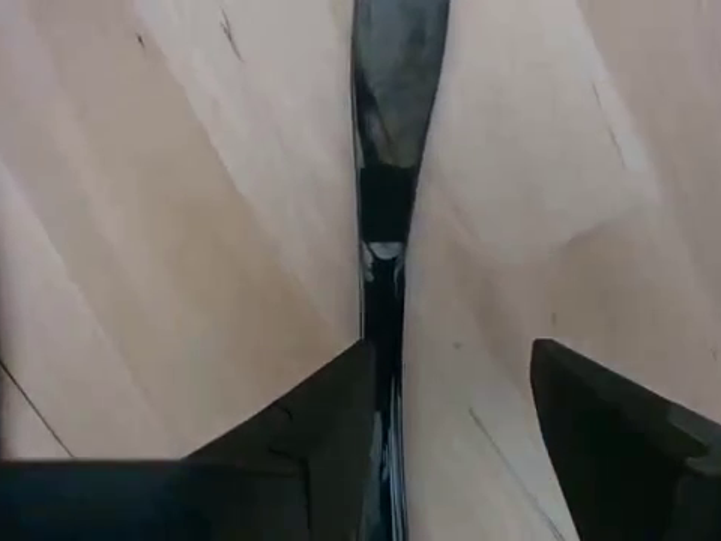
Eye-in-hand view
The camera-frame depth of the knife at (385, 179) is 4 inches.
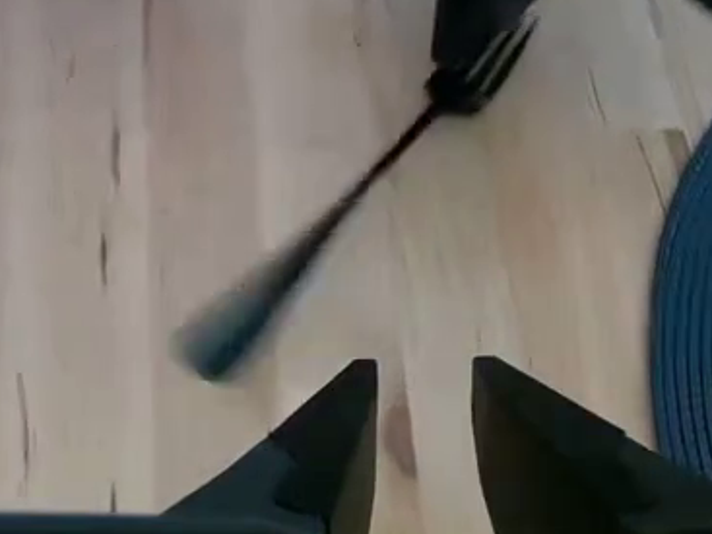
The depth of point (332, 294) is 9 inches.
